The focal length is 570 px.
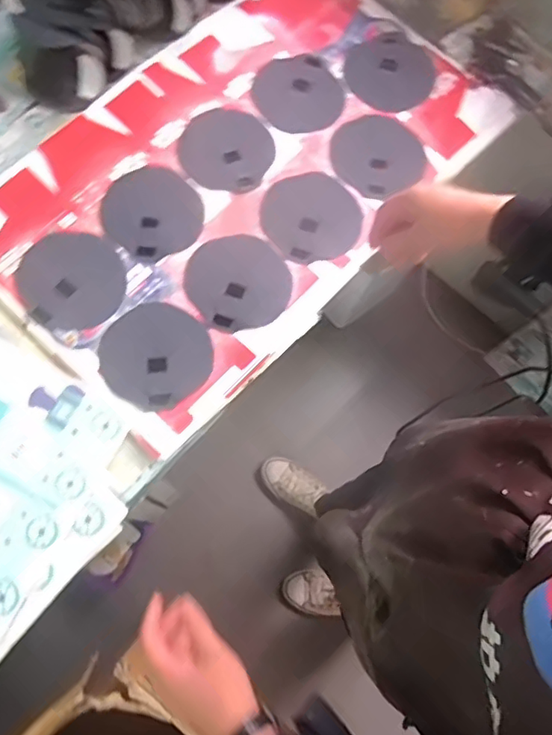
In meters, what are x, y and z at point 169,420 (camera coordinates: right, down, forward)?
(-0.142, 0.071, 0.740)

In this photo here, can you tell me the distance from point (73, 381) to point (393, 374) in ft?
4.82

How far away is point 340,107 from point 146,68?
12.59 inches

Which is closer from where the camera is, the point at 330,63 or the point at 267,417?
the point at 330,63

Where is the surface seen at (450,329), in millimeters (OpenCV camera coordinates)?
(516, -114, 1705)

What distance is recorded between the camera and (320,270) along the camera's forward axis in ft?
2.72

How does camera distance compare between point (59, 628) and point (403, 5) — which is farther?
point (59, 628)

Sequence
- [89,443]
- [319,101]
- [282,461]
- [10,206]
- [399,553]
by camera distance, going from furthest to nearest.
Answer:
[282,461], [319,101], [10,206], [89,443], [399,553]

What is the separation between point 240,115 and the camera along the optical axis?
35.72 inches

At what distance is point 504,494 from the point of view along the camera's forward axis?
46.2 cm

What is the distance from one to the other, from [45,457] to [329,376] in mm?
1469

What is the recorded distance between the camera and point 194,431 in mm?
749

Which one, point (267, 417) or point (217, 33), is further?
point (267, 417)

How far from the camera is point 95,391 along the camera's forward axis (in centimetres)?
74.7

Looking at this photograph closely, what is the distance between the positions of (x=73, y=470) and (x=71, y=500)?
0.125 ft

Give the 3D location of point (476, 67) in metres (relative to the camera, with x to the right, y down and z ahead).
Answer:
(0.342, -0.513, 0.986)

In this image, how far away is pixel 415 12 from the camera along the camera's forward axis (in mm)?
981

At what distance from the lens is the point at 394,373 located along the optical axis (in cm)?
204.6

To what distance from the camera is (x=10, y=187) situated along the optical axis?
2.700 ft

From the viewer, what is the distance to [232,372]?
773mm

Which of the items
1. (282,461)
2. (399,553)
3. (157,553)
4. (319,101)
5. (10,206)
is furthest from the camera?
(157,553)

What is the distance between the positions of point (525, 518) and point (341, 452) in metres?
1.73

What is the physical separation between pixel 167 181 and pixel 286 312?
271 millimetres
